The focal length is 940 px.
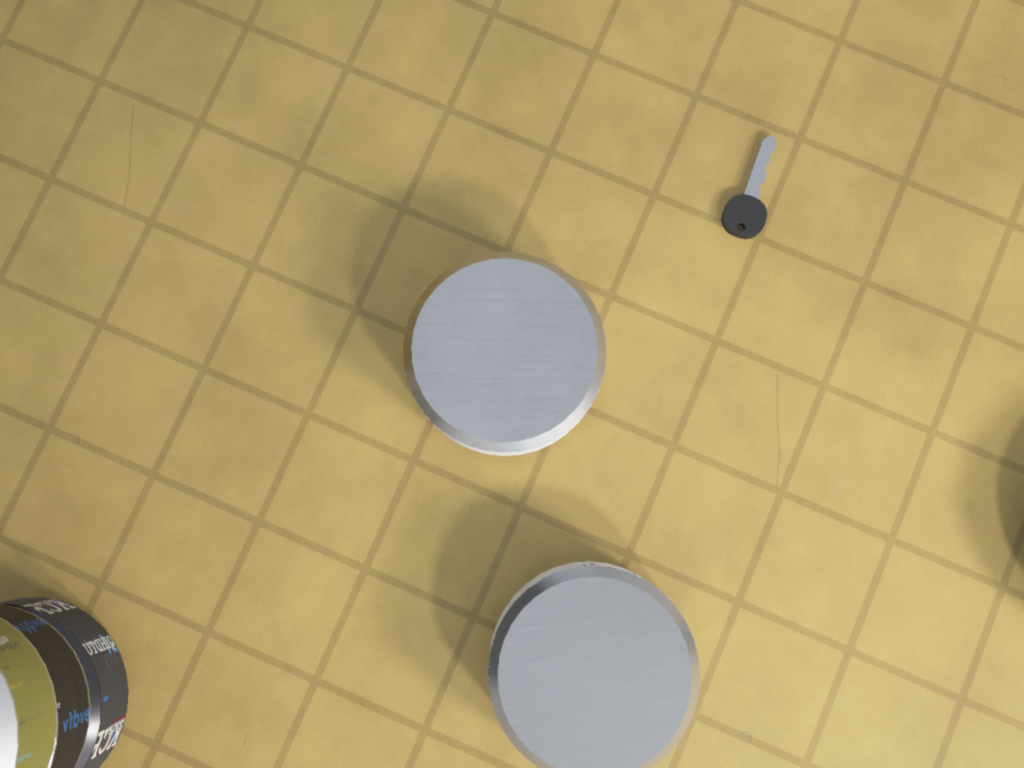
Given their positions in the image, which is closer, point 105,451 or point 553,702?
point 553,702

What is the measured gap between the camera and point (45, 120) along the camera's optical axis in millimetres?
437

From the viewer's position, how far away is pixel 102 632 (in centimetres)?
40.0

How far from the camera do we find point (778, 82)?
43.8 centimetres

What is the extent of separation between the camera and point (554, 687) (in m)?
0.371

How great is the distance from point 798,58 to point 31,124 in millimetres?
359

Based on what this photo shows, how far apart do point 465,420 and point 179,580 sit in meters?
0.148

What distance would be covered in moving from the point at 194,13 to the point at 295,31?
0.049 meters

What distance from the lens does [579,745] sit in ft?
1.209

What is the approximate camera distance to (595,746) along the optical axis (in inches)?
14.50

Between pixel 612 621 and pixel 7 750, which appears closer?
pixel 7 750

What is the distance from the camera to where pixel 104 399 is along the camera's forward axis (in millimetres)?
421

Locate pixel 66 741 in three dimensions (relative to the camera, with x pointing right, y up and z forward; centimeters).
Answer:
(-16.5, -13.3, 34.8)

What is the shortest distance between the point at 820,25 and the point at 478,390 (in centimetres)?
24.0

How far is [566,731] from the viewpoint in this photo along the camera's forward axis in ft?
1.211

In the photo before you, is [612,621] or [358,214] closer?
[612,621]

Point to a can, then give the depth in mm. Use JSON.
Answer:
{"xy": [593, 669], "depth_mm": 372}

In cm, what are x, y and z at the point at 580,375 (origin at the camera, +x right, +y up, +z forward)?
(2.8, 0.4, 38.6)
